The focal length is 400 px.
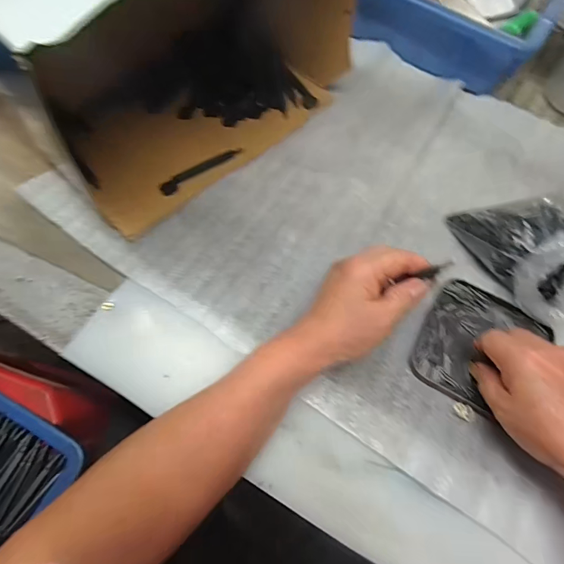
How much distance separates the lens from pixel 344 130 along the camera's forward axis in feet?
1.395

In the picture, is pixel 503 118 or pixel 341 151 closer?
pixel 341 151

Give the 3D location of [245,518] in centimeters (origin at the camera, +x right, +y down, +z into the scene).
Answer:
(-3.7, 23.4, 39.1)

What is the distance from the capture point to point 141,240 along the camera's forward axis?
14.07 inches

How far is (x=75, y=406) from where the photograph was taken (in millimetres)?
523

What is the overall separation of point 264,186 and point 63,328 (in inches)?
8.85

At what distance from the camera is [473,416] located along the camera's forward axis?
313mm

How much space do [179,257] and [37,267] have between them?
0.411 feet

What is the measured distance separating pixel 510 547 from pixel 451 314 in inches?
6.75

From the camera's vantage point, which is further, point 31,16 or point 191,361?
point 191,361

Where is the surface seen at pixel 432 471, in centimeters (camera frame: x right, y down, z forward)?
(11.0, 13.9, 29.1)

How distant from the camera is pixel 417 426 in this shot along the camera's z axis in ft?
1.008

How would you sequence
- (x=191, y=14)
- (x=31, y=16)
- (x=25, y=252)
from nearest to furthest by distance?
(x=31, y=16) < (x=25, y=252) < (x=191, y=14)

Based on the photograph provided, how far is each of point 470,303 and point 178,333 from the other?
10.14 inches

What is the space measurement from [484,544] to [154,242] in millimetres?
345

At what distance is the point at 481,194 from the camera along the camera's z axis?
40.6 cm

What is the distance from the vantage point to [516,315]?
35.4cm

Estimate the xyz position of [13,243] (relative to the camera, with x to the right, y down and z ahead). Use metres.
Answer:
(-0.244, -0.034, 0.359)

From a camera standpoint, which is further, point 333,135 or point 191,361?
point 333,135

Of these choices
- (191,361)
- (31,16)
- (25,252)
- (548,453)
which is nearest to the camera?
(31,16)

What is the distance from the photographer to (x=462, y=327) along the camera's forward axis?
34.8 cm

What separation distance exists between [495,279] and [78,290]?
376mm

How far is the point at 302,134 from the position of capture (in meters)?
0.422
